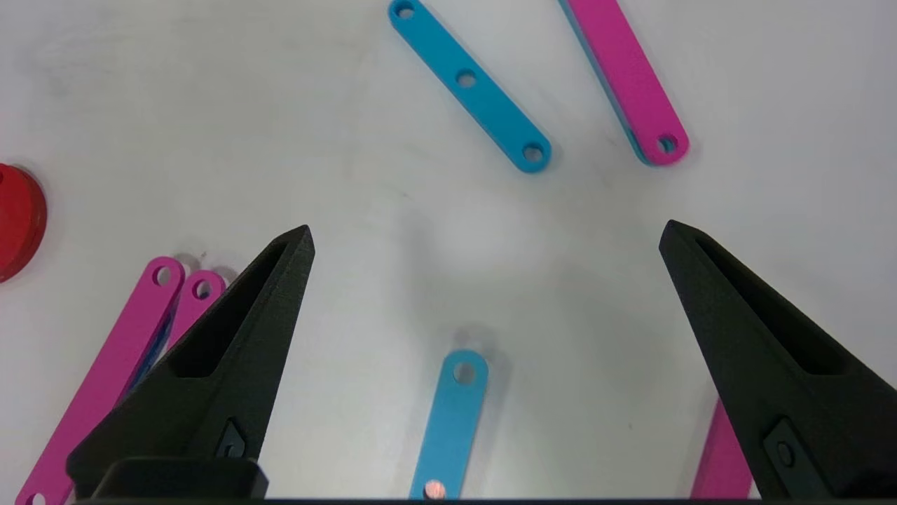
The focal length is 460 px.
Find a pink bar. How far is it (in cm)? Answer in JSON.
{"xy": [608, 36], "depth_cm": 21.3}
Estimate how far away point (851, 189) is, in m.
0.20
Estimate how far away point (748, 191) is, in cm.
20.7
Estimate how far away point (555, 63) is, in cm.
22.6
